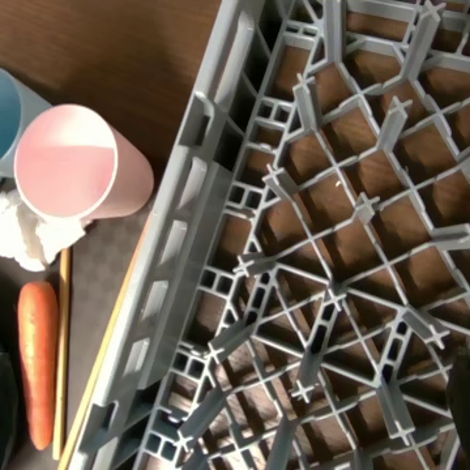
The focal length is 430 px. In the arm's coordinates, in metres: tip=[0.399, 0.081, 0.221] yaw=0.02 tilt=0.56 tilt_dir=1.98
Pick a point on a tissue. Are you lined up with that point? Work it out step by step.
Tissue: pixel (26, 239)
Where the gripper would land: (305, 305)
Error right in the image ≈ -0.223 m
Error up in the image ≈ 0.049 m
Image right, in the arm's axes = (cos(yaw), sin(yaw)) = (cos(0.02), sin(0.02)) = (1.000, 0.020)
Image up, in the arm's axes = (-sin(yaw), cos(yaw)) = (-0.020, 1.000)
Move = error right * image right + error up * image up = -0.223 * (1.000, 0.020) + 0.049 * (-0.020, 1.000) = (-0.224, 0.045) m
Goal = tip + move = (0.399, 0.081) + (-0.224, 0.045) = (0.175, 0.126) m
Length of the move = sqrt((-0.224)^2 + 0.045^2) = 0.228 m
Lined up (within 0.02 m)? 0.228 >= 0.02, so no
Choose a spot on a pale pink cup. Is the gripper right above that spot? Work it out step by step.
Pale pink cup: pixel (82, 170)
Where the gripper would land: (305, 305)
Error right in the image ≈ -0.160 m
Error up in the image ≈ 0.099 m
Image right, in the arm's axes = (cos(yaw), sin(yaw)) = (cos(0.02), sin(0.02)) = (1.000, 0.020)
Image up, in the arm's axes = (-sin(yaw), cos(yaw)) = (-0.020, 1.000)
Move = error right * image right + error up * image up = -0.160 * (1.000, 0.020) + 0.099 * (-0.020, 1.000) = (-0.162, 0.096) m
Goal = tip + move = (0.399, 0.081) + (-0.162, 0.096) = (0.237, 0.177) m
Length of the move = sqrt((-0.162)^2 + 0.096^2) = 0.188 m
Lined up (within 0.02 m)? 0.188 >= 0.02, so no
